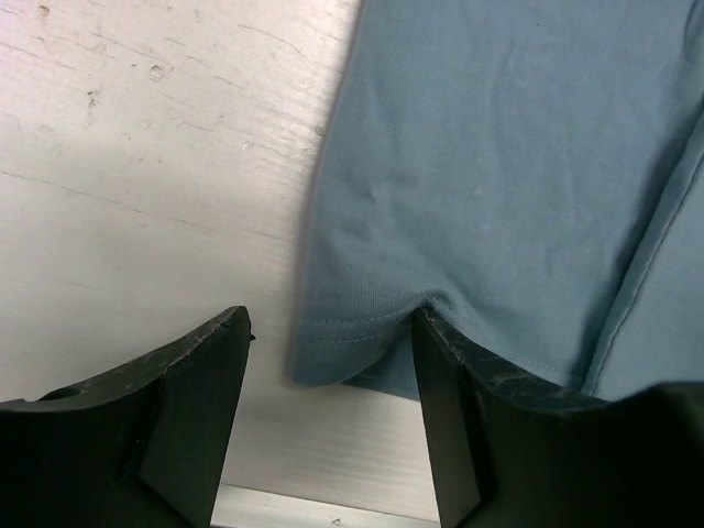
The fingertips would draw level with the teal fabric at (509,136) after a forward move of 5cm.
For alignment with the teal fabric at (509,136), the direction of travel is right.
